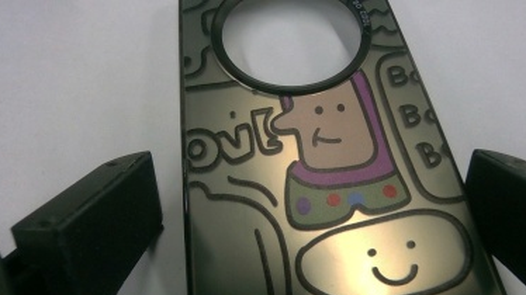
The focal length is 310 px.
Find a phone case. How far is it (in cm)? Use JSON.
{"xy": [335, 249], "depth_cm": 8.0}
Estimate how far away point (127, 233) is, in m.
0.068
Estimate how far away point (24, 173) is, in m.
0.097
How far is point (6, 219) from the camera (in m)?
0.090
